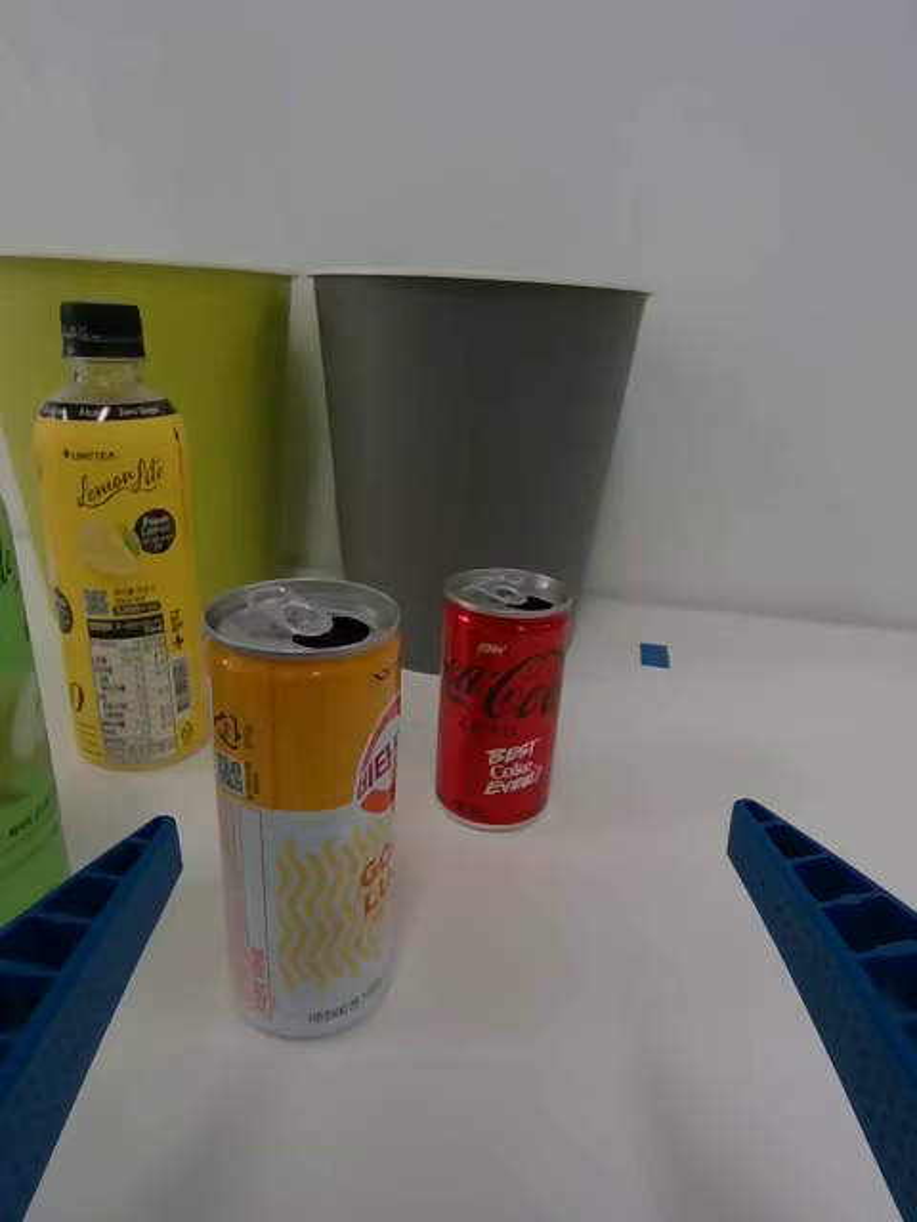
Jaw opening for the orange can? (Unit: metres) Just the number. 0.051
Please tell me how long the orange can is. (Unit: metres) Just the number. 0.141
